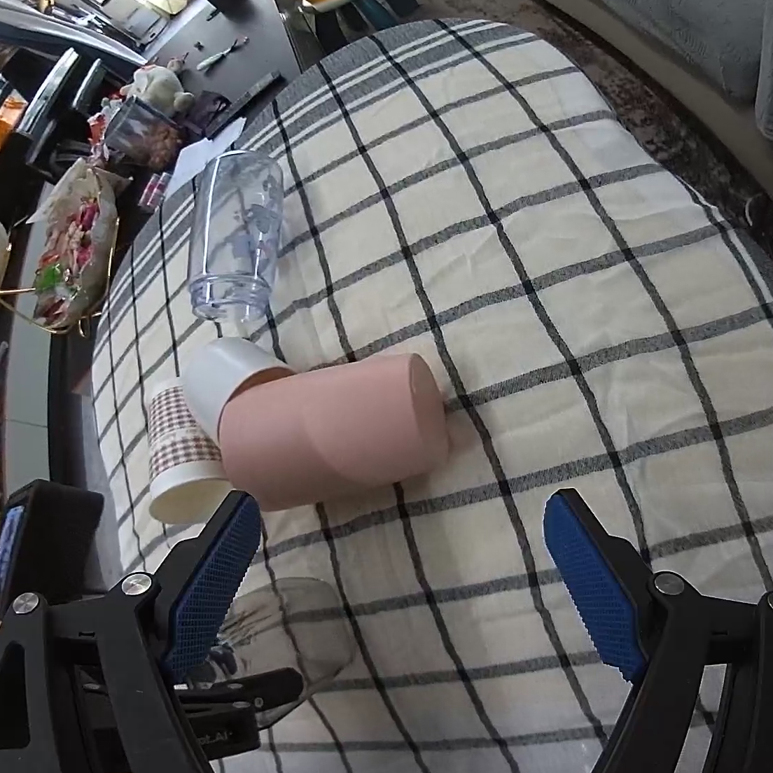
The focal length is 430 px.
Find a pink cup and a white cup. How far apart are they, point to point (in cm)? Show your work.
Pink cup: at (331, 432), depth ~ 19.3 cm
White cup: at (222, 369), depth ~ 23.4 cm
Difference in the image plane ~ 7.8 cm
Depth difference = 23.4 - 19.3 = 4.1 cm
Distance = sqrt(difference in the image plane**2 + depth difference**2) = sqrt(7.8**2 + 4.1**2) = 8.8 cm
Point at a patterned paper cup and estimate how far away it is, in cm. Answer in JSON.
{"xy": [191, 486], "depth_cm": 24.0}
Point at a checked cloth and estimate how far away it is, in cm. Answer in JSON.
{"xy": [611, 344], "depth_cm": 20.1}
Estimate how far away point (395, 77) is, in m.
0.299
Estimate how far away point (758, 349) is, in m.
0.162
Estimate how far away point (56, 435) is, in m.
1.258
